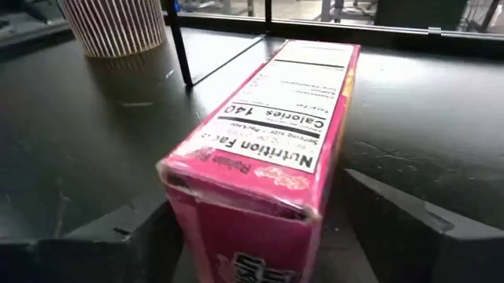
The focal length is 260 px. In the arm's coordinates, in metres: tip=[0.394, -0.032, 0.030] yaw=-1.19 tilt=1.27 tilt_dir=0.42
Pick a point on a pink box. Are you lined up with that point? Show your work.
Pink box: pixel (268, 149)
Going straight down, the gripper lands at: (275, 184)
Gap right in the picture ≈ -0.002 m
Gap up in the picture ≈ -0.019 m (measured parallel to the ground, though from here the point appears above the landing spot)
Picture right, in the arm's axes = (cos(yaw), sin(yaw)) = (cos(-1.19), sin(-1.19)) = (0.372, -0.928)
Picture up, in the arm's axes = (-sin(yaw), cos(yaw)) = (0.928, 0.372)
Move = gap right * picture right + gap up * picture up = -0.002 * (0.372, -0.928) + (-0.019) * (0.928, 0.372) = (-0.018, -0.005) m
New position = tip + move = (0.394, -0.032) + (-0.018, -0.005) = (0.376, -0.037) m
Length of the move = sqrt((-0.018)^2 + (-0.005)^2) = 0.019 m
Lined up (within 0.02 m)? 0.019 < 0.02, so yes
